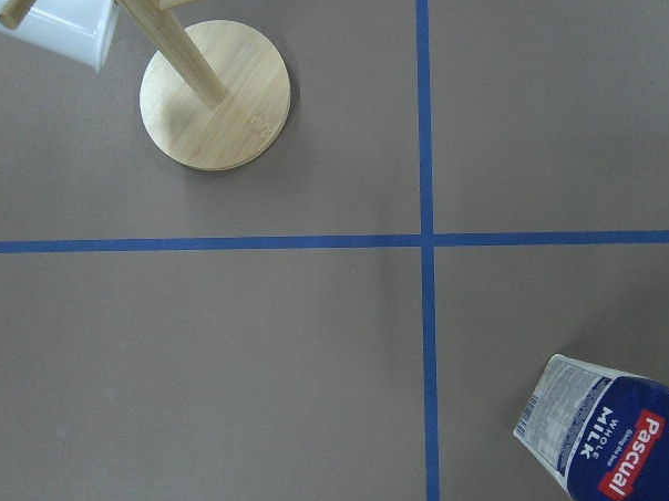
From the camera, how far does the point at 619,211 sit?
1.314 feet

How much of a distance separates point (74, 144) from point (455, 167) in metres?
0.32

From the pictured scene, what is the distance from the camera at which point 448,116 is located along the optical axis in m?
0.42

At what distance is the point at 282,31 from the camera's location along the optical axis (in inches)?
17.23

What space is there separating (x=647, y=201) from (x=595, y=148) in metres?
0.06

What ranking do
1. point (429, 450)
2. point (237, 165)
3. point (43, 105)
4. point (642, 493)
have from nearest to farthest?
point (642, 493) < point (429, 450) < point (237, 165) < point (43, 105)

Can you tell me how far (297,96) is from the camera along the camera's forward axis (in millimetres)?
431

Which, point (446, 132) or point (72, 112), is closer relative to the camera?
point (446, 132)

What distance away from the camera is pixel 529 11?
0.42 m

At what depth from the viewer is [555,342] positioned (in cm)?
39.5

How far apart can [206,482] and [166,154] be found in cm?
26.7

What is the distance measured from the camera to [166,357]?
418mm

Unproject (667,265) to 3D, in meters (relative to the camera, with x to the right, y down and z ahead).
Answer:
(0.254, 0.012, 0.394)

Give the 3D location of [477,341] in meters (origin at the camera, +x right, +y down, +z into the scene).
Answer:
(0.111, 0.071, 0.400)

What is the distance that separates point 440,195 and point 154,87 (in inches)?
9.88

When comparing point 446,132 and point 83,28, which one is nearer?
point 83,28

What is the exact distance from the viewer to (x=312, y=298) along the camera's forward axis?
0.41m

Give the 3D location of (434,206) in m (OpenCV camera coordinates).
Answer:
(0.080, -0.035, 0.413)

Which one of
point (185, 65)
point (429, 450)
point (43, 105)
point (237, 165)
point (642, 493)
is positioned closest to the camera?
point (642, 493)

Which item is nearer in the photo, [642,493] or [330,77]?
[642,493]

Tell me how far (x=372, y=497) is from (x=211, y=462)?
0.426 feet

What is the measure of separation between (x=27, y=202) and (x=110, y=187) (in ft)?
0.25

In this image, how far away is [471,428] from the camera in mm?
394
